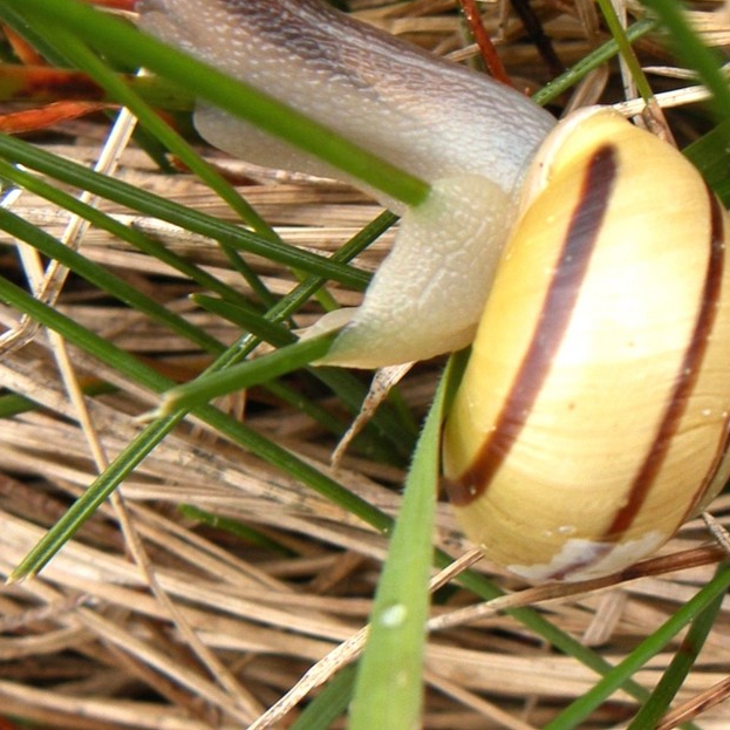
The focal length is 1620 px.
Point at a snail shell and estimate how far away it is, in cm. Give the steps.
Pixel: (605, 361)
Edge pixels: (559, 575), (650, 136)
Apparent size = √((650 − 559)² + (575 − 136)²) = 448 px
Actual size ≈ 1.9 cm
Distance = focal length × actual size / apparent size = 1620 × 1.9 / 448 = 6.9 cm
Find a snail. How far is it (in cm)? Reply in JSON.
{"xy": [507, 267], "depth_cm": 7.0}
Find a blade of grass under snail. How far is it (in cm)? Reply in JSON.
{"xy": [145, 202], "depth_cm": 7.3}
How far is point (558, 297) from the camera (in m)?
0.07
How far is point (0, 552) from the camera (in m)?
0.09
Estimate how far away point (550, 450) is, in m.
0.07
